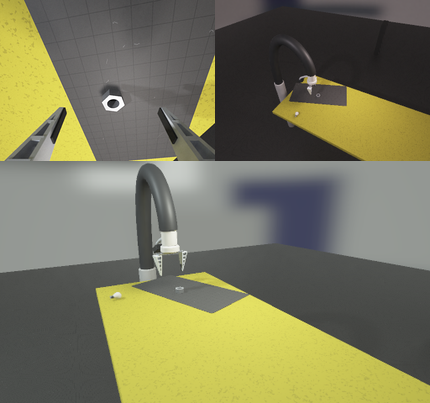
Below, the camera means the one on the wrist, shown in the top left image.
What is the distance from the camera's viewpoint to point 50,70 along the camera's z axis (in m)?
0.17

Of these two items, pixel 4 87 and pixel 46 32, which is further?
pixel 4 87

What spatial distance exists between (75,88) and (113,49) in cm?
8.9

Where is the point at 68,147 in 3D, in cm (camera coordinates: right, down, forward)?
(-9.8, 16.8, 28.2)

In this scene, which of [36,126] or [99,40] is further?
[36,126]

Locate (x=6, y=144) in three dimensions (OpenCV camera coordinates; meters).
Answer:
(-0.244, 0.155, 0.272)

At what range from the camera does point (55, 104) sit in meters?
0.21

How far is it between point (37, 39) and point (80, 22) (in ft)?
0.20

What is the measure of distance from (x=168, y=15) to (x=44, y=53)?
0.545 ft

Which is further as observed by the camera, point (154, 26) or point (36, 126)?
point (36, 126)

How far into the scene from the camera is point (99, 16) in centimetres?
13.2

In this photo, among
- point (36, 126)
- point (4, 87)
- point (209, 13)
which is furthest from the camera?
point (36, 126)

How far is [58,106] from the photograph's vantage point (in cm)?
20.9

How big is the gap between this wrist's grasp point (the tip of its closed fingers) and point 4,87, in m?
0.19

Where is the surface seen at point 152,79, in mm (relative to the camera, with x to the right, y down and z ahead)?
(71, -1, 179)

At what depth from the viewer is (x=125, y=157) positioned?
30.9 cm

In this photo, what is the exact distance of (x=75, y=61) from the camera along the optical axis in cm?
16.1

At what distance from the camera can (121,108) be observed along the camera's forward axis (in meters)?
0.21

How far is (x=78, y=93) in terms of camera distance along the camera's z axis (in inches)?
7.52

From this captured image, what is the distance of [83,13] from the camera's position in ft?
0.43

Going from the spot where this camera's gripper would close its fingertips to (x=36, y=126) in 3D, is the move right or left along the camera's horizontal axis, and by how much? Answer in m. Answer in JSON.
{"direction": "left", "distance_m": 0.156}

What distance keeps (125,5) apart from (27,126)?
0.29 metres

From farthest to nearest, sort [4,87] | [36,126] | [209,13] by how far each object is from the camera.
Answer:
[36,126] > [4,87] > [209,13]

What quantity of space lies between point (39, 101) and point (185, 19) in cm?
25.1

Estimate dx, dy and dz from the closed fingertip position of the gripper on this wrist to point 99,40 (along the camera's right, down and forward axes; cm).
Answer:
(-1.6, -8.2, 3.5)

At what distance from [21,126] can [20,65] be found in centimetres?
15.2
